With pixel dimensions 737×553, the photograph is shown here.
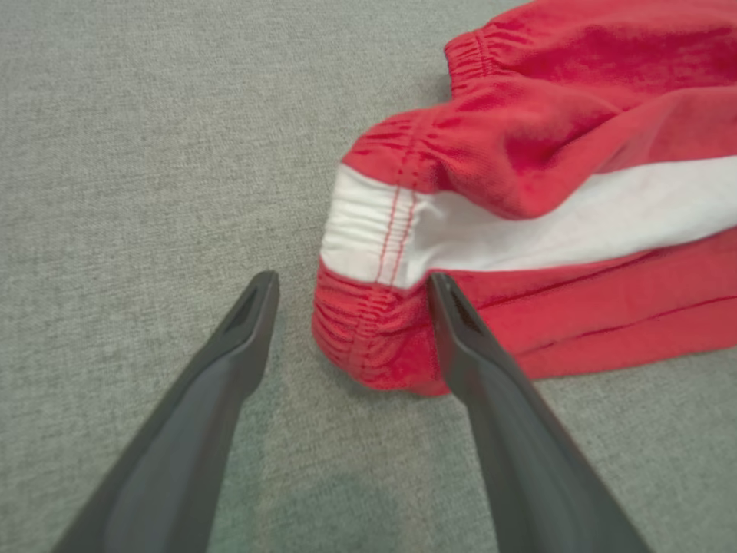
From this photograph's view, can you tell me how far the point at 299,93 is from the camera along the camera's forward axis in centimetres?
16.4

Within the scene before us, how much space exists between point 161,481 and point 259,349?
0.104 feet

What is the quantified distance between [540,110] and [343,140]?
8.4cm

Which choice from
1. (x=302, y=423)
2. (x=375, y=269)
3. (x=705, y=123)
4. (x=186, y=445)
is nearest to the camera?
(x=186, y=445)

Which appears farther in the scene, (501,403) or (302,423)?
(302,423)

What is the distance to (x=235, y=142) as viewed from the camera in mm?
143

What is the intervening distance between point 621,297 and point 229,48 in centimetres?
19.7

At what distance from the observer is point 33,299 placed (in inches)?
3.99

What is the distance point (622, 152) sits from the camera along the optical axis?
11.4cm

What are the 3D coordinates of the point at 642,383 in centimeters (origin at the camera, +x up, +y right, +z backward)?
(-3.7, 9.4, -13.5)

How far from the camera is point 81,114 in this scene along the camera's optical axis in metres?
0.136

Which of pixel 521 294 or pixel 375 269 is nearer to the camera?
pixel 375 269

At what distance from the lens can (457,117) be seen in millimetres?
81

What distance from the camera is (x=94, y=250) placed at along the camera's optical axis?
112mm

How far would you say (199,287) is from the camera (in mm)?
114

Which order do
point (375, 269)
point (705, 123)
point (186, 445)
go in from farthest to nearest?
1. point (705, 123)
2. point (375, 269)
3. point (186, 445)

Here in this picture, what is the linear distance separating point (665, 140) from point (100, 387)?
0.188 metres

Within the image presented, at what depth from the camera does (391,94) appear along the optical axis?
6.93 inches

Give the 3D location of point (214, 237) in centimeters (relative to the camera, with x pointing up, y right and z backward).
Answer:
(1.3, -5.2, -12.2)

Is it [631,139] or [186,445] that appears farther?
[631,139]

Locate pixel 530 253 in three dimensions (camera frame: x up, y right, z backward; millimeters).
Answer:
(7, 47, -111)

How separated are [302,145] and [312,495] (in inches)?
4.81

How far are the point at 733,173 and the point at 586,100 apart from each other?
70mm
